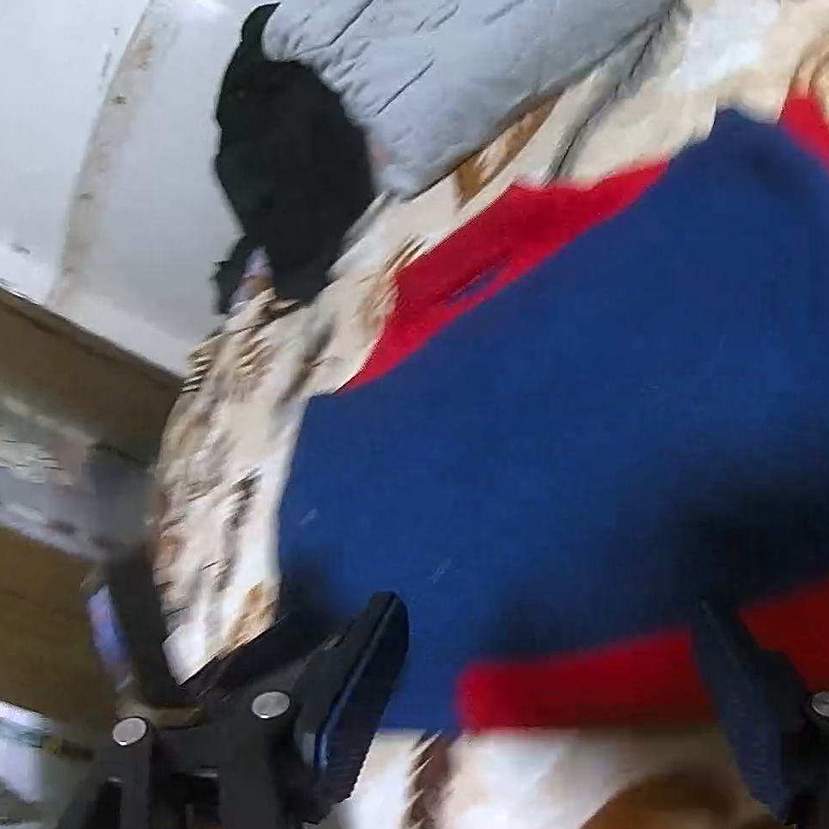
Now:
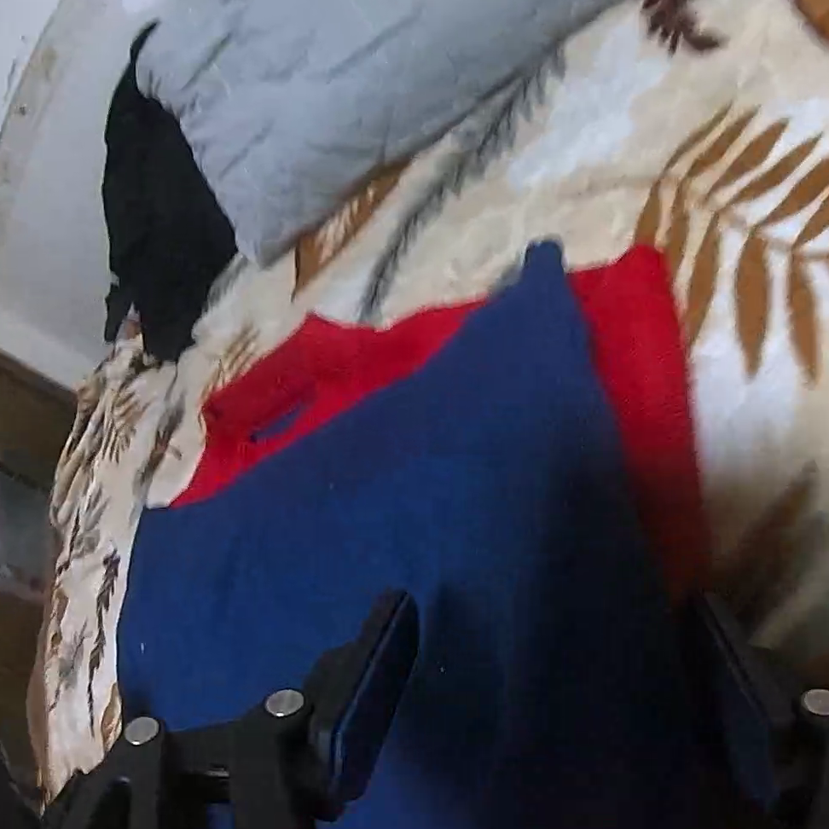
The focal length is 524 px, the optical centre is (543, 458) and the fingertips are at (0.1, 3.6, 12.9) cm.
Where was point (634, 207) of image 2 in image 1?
[779, 97]
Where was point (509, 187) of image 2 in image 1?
[667, 97]
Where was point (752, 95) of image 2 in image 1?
out of view
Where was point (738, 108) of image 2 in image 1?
out of view
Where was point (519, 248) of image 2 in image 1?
[694, 128]
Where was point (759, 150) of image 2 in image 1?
out of view
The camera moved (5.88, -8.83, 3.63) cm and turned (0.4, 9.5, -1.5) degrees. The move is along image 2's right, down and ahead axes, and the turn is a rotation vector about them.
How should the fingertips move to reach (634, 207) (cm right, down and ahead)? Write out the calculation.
Same point in image 1: (779, 97)
Lens distortion: too large to triangulate
Depth by eye ≈ 19.6 cm
Right of the camera ≈ 3.7 cm
Down from the camera ≈ -10.3 cm
From the fingertips = (right, down, depth) − fingertips = (3.7, -10.3, 19.6) − (0.1, 3.6, 12.9) = (3.6, -13.9, 6.7) cm
Between the fingers? no
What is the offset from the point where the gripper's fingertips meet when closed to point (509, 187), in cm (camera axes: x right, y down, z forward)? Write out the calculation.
Same point in image 1: (667, 97)
Lens distortion: too large to triangulate
Depth by eye ≈ 25.1 cm
Right of the camera ≈ -1.8 cm
Down from the camera ≈ -14.4 cm
From the fingertips = (right, down, depth) − fingertips = (-1.8, -14.4, 25.1) − (0.1, 3.6, 12.9) = (-1.9, -18.0, 12.2) cm
Between the fingers? no
